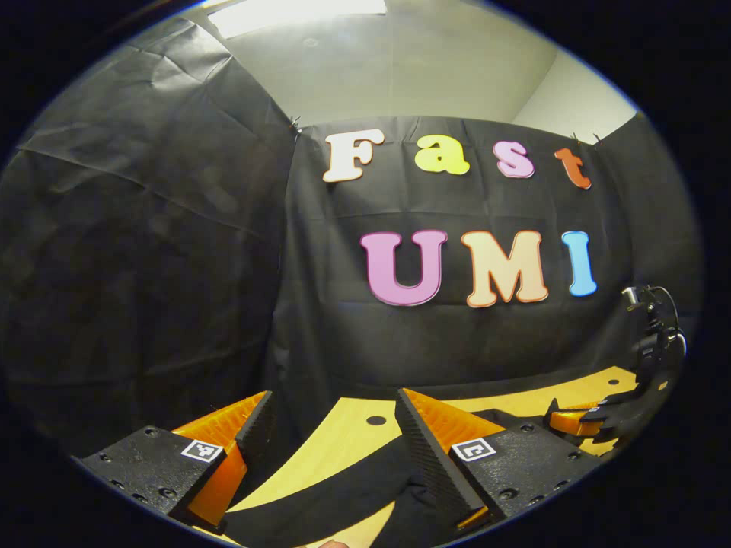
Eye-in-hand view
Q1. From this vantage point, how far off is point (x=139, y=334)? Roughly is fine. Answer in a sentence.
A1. The camera is separated from point (x=139, y=334) by 26 cm.

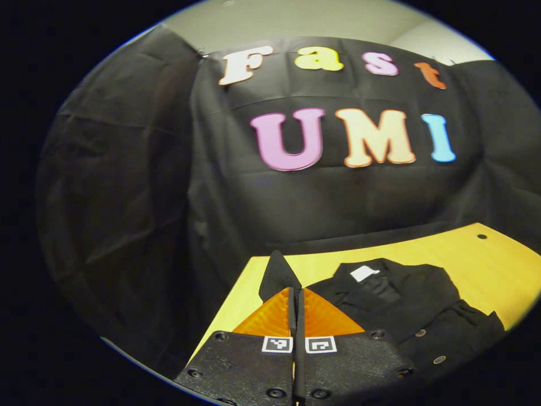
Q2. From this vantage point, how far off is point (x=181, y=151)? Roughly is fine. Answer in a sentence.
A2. The camera is separated from point (x=181, y=151) by 68 cm.

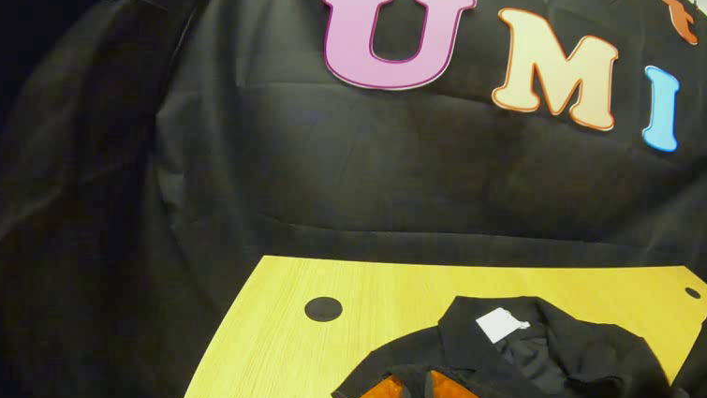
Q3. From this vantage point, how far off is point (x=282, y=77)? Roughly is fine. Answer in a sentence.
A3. The camera is separated from point (x=282, y=77) by 55 cm.

